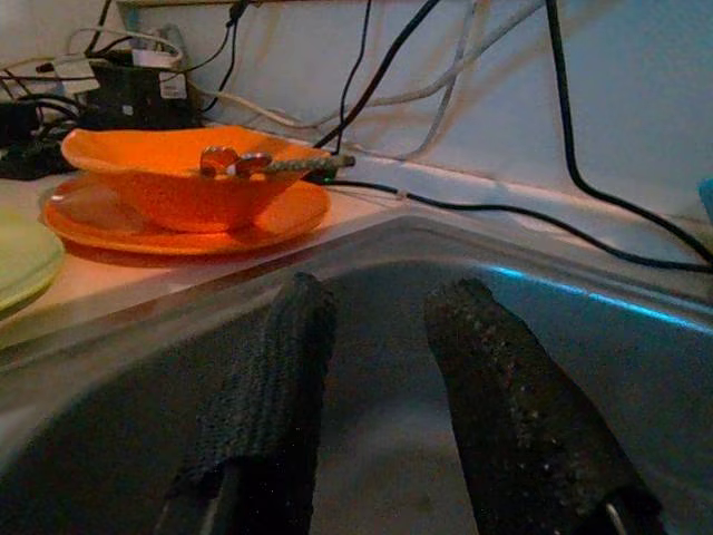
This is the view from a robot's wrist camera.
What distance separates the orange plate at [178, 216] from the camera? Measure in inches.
12.3 inches

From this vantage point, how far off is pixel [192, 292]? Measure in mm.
262 millimetres

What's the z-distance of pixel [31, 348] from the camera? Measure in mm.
202 millimetres

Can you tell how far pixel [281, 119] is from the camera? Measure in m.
0.564 metres

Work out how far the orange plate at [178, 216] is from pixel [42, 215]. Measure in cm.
9.8 centimetres

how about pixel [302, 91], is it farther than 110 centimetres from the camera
nope

